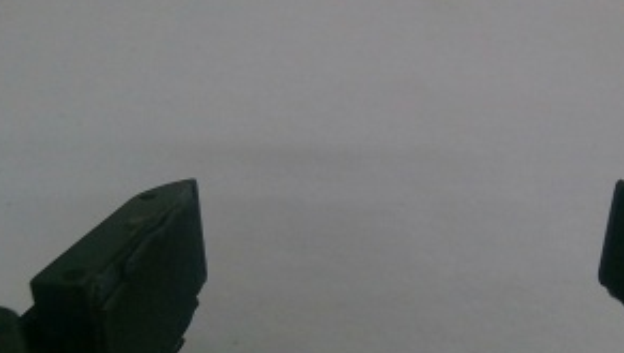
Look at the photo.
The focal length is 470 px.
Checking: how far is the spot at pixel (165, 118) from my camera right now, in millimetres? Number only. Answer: 215
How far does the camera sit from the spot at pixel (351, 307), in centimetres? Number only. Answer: 16.9
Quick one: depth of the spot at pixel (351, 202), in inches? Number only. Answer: 7.7
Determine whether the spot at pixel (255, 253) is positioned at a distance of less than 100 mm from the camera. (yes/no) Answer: no
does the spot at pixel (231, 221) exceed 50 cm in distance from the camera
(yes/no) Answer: no
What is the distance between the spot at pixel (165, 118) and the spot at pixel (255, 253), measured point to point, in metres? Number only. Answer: 0.078
